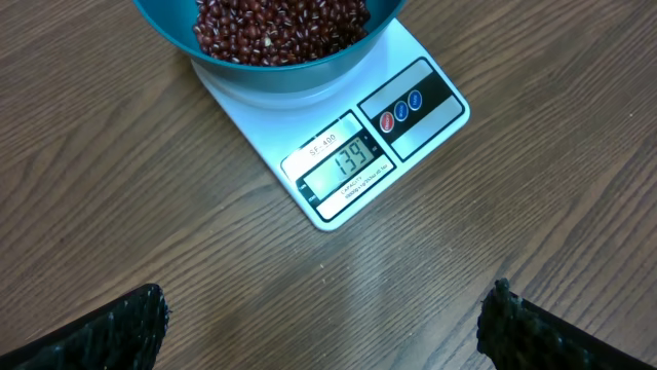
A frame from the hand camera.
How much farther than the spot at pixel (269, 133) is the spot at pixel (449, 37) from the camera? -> 4.4 cm
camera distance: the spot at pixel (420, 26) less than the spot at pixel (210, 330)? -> no
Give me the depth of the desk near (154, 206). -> 25.4 cm
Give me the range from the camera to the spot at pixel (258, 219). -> 25.4 cm
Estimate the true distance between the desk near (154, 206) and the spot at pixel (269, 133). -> 10.6 cm
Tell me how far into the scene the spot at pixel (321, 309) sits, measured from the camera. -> 24.3 cm
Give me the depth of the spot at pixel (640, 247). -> 25.7 cm
